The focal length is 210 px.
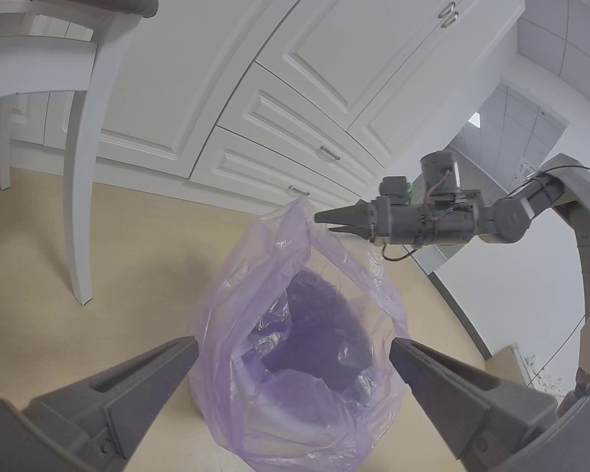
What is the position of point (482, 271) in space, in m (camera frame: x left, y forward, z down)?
(-1.850, 1.659, 0.344)

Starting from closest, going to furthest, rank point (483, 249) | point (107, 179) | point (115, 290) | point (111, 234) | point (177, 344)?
point (177, 344) → point (115, 290) → point (111, 234) → point (107, 179) → point (483, 249)

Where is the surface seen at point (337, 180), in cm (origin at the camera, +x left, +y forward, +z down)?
(-18.0, 87.3, -23.3)

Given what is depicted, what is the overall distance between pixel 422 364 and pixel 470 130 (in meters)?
6.67

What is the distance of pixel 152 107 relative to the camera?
1.247 feet

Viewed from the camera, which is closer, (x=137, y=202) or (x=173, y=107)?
(x=173, y=107)

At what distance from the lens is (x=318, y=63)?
1.527ft

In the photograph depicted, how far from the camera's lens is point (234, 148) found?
22.20 inches

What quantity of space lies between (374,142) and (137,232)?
863 mm

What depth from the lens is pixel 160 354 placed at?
68 millimetres

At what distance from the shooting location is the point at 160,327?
336 millimetres

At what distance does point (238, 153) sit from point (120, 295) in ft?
1.54

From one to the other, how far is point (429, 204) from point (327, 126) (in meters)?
0.50

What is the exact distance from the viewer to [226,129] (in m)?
0.51

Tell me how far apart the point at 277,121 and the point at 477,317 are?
2.40 m

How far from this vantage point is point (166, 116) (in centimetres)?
41.2

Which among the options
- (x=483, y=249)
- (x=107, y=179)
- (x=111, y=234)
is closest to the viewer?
(x=111, y=234)

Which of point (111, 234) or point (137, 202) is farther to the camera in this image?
point (137, 202)

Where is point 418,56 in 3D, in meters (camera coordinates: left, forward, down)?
(-0.428, 0.532, -0.622)

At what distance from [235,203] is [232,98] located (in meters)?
0.36

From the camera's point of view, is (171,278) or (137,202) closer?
(171,278)

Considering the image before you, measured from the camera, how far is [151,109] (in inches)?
15.01

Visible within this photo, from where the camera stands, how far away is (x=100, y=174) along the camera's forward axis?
426 millimetres
